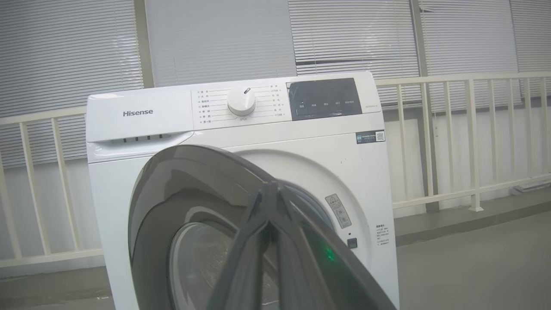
In the real world, how wide is the control panel knob? A rough figure will do. Reply in plain English.
Answer:
The width across the control panel knob works out to 51 mm.
Depth reading at the control panel knob? A rough figure will do. Reply in plain English.
Answer:
The depth of the control panel knob is 400 mm.
